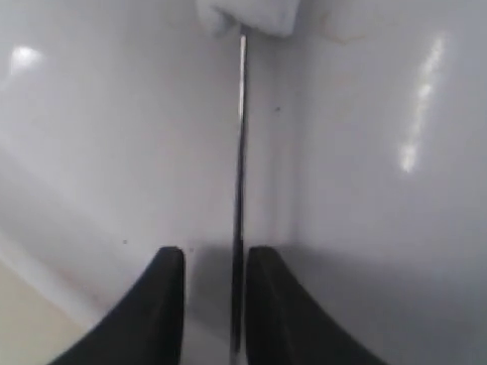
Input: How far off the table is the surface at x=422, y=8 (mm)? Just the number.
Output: 0
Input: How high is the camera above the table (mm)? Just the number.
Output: 113
